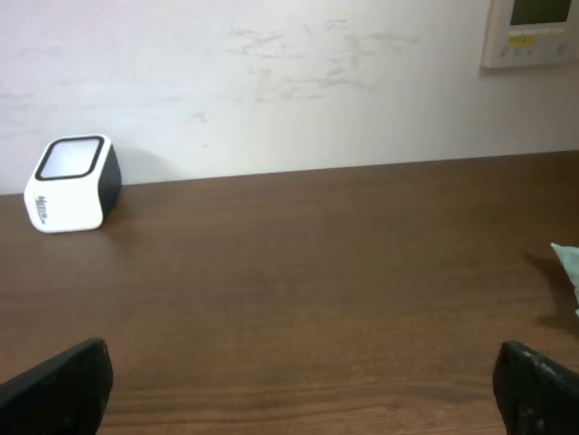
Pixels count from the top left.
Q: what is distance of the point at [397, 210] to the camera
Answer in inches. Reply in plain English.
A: Looks like 19.9 inches.
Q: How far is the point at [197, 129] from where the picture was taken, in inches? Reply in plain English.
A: Maybe 23.4 inches.
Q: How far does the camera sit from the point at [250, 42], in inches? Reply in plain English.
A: 21.1 inches from the camera.
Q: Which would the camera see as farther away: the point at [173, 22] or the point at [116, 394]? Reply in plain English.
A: The farther one is the point at [173, 22].
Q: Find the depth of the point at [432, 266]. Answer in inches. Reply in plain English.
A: Roughly 15.8 inches.
